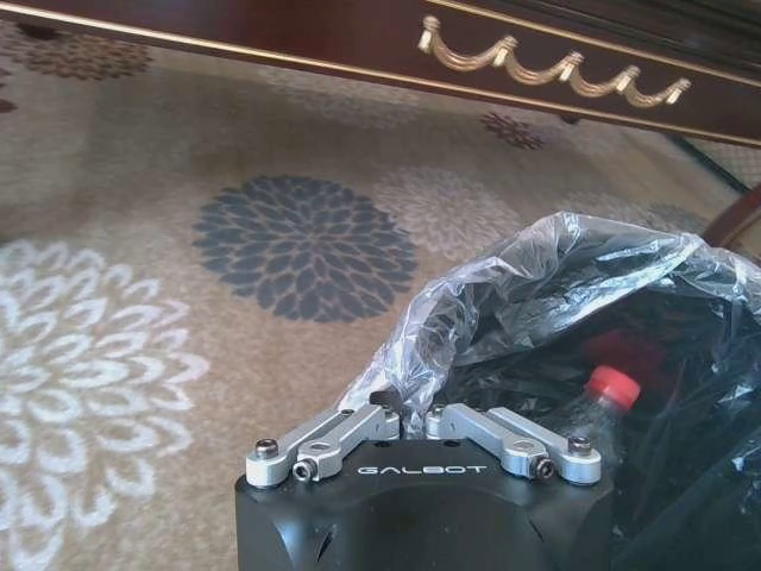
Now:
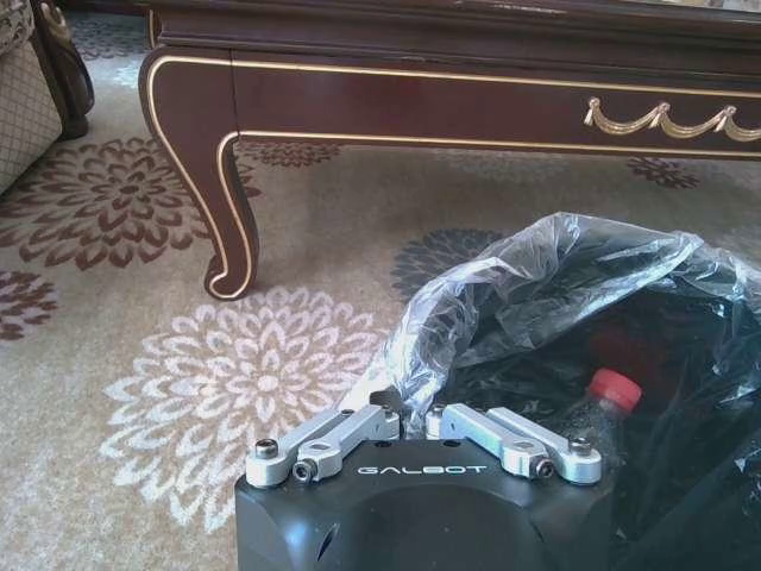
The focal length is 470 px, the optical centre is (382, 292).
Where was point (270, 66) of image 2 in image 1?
out of view
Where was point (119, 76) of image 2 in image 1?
out of view
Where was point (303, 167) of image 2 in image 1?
[92, 81]
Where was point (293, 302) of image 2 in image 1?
[40, 263]
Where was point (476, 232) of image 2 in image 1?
[309, 181]
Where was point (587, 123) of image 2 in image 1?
[423, 48]
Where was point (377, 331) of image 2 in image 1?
[163, 303]
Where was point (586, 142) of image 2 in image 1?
[423, 75]
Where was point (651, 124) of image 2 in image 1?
[495, 62]
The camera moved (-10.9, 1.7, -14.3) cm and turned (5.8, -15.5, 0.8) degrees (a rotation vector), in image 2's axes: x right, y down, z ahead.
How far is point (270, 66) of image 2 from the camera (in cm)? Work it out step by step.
Same point in image 1: out of view, so can't triangulate
Depth: about 60.0 cm
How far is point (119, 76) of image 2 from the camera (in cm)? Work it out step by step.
Same point in image 1: out of view, so can't triangulate
Depth: about 165.9 cm
